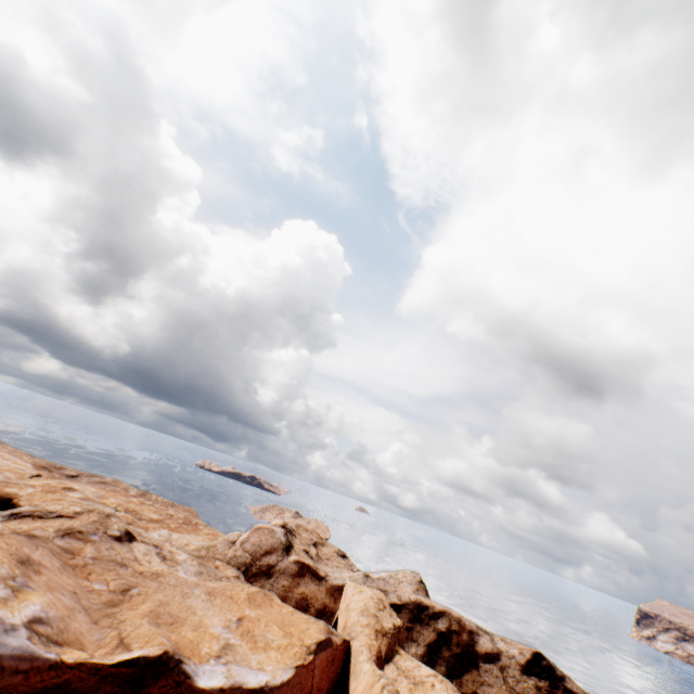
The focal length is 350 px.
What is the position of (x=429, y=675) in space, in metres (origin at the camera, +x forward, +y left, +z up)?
(25.86, -6.18, -24.45)

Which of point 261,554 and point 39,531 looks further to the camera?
point 261,554

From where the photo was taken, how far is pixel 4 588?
14.5 meters

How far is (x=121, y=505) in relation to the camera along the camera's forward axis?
43.1 m

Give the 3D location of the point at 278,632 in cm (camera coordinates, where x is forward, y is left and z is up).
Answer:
(2297, 456, -1891)

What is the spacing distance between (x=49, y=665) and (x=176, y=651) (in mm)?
4991

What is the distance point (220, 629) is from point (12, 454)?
3469 centimetres

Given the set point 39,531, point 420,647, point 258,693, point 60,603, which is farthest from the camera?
point 420,647

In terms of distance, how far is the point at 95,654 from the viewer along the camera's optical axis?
599 inches

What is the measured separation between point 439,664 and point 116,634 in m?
32.1

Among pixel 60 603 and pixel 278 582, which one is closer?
pixel 60 603

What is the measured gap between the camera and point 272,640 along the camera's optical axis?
865 inches

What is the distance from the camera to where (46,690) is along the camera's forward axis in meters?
13.2

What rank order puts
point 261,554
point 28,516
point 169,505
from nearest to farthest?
1. point 28,516
2. point 261,554
3. point 169,505

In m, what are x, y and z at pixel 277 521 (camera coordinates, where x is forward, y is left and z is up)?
(49.69, 10.02, -24.92)

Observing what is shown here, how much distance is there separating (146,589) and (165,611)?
259cm

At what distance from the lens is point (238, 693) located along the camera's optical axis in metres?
16.7

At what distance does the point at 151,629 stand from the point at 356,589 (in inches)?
869

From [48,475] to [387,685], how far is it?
1686 inches

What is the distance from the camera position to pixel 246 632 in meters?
21.8

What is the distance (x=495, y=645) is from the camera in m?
35.7

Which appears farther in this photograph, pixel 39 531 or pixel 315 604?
pixel 315 604

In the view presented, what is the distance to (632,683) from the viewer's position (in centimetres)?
7194
